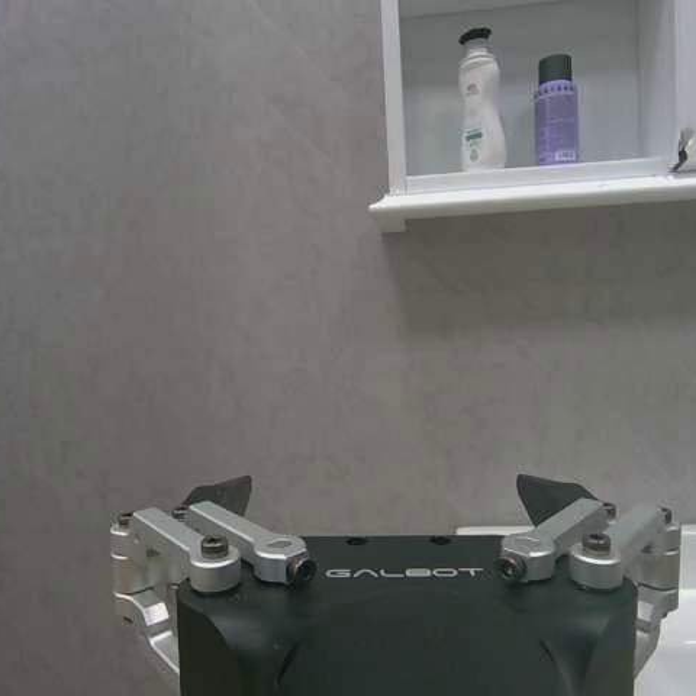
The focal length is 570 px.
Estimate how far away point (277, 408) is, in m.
0.721
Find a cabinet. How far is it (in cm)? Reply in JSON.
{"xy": [527, 189], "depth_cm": 55.5}
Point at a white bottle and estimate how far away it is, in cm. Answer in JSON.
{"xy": [480, 106], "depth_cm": 57.9}
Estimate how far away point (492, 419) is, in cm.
68.7
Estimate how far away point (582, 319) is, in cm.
66.3
